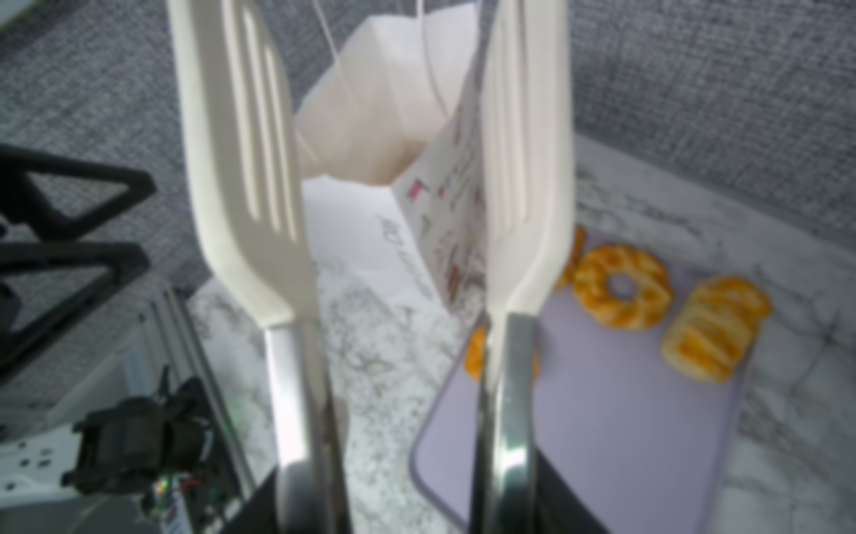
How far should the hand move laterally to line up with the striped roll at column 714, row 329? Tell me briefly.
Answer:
Estimate: 30.4 cm to the right.
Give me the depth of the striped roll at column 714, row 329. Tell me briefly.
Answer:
The depth is 30.1 cm.
